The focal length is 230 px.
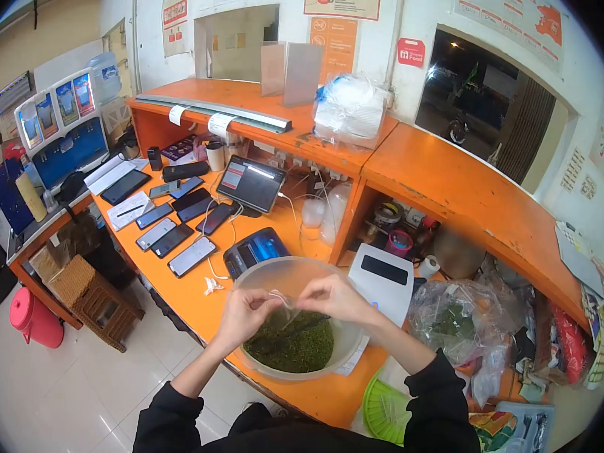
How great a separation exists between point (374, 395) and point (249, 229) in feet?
2.19

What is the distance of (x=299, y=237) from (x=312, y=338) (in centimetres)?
40.0

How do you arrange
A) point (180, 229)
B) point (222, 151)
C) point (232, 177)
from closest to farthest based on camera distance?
1. point (180, 229)
2. point (232, 177)
3. point (222, 151)

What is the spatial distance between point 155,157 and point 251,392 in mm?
1406

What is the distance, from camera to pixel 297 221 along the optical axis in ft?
2.84

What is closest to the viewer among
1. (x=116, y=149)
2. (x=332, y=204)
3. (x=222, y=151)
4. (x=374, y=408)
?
(x=374, y=408)

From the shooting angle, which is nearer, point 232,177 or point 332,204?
point 332,204

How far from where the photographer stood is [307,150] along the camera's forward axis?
0.49m

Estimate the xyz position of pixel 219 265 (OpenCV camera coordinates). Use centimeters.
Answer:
(-25.4, 12.2, 68.5)

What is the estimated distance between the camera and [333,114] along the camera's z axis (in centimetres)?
44.1

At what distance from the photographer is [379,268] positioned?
22.16 inches

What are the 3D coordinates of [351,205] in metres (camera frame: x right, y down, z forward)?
(0.119, -0.051, 0.555)

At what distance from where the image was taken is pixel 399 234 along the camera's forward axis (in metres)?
0.76

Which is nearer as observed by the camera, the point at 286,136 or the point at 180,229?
the point at 286,136

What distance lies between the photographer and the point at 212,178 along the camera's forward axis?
3.403ft

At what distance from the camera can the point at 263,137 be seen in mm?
530

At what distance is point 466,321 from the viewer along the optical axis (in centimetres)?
52.6

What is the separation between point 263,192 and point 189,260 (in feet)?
1.15

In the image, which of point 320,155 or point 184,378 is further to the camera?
point 320,155

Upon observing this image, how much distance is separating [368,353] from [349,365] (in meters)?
0.11

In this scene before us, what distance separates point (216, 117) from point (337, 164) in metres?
0.38

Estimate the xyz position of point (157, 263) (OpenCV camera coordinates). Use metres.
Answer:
(-0.480, 0.122, 0.657)

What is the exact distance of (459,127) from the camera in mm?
3971
